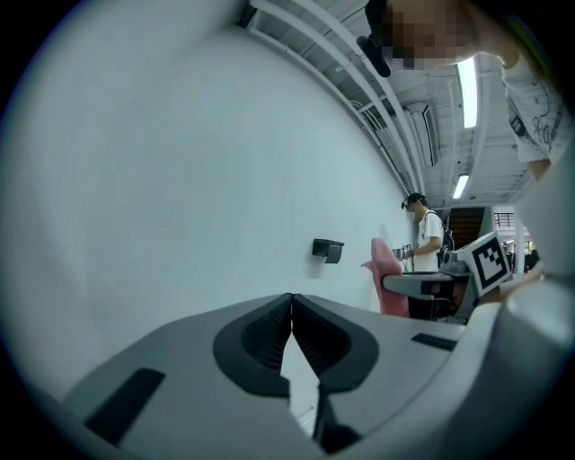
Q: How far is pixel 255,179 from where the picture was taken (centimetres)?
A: about 56.9 centimetres
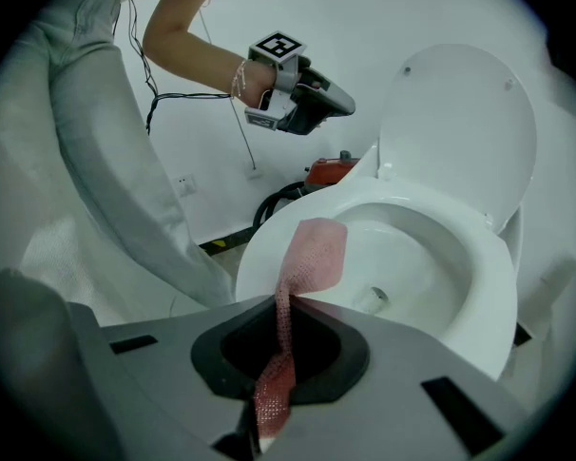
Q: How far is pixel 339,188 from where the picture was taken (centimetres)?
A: about 27.9 centimetres
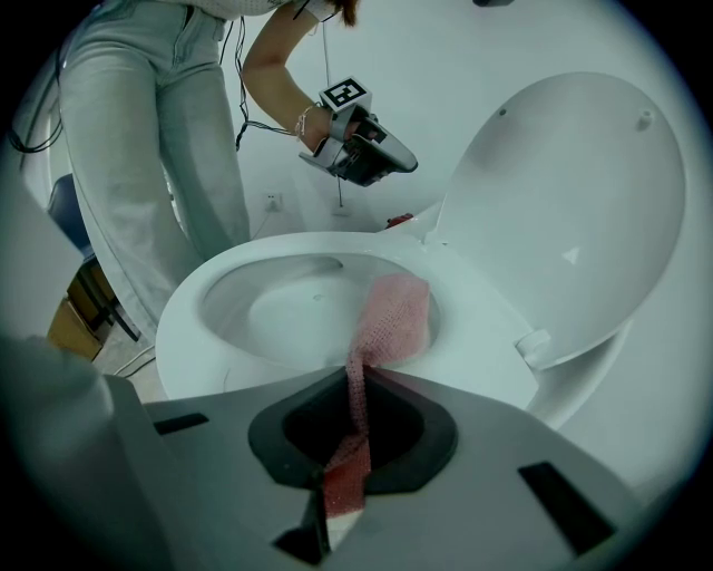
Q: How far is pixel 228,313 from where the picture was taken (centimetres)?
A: about 22.9 centimetres
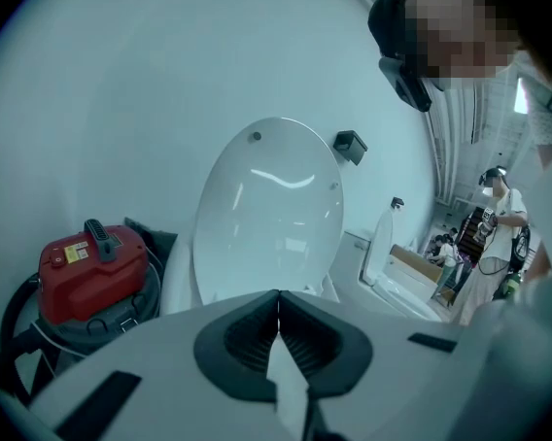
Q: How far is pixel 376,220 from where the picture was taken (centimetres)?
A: about 121.3 centimetres
